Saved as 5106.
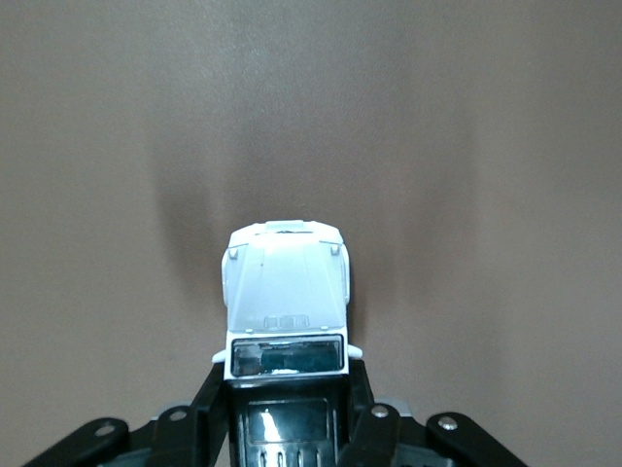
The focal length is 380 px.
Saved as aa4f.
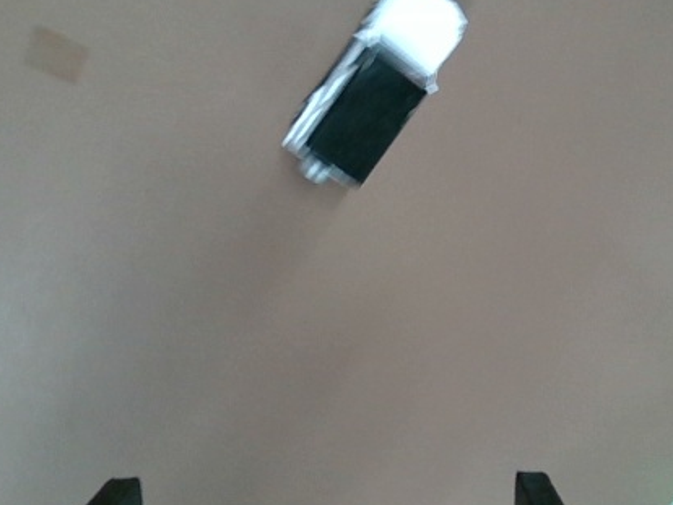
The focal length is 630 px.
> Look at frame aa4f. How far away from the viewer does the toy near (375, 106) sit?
0.370 meters.
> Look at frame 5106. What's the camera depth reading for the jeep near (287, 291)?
0.149 meters.
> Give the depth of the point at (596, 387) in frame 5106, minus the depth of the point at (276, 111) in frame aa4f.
-0.214 meters.
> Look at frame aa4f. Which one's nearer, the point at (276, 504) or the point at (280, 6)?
The point at (280, 6).
